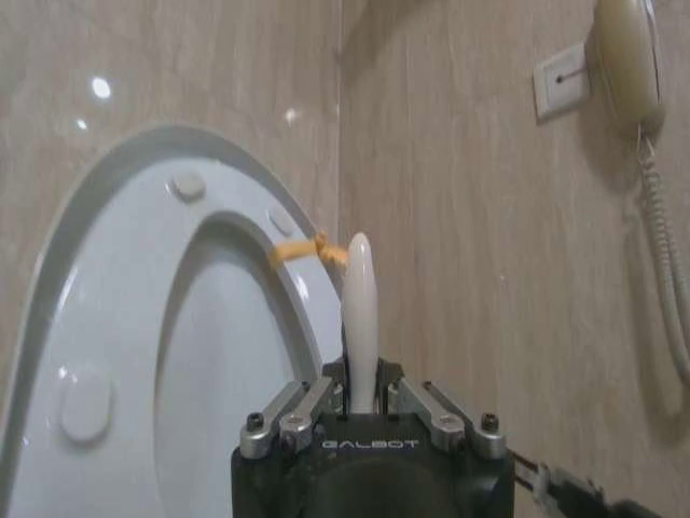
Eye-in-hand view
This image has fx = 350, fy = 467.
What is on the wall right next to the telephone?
A white wall socket
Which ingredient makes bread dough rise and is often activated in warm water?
Yeast
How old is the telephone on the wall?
I can't tell its age from the photo.
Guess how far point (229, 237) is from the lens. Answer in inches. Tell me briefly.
Roughly 17.4 inches.
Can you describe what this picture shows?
A robot gripper holds a smooth white rounded object in a bathroom, with a raised white toilet seat on the left and a beige phone on the tiled wall to the right.
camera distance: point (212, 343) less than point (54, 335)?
No
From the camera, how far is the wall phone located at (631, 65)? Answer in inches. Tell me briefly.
About 20.7 inches.
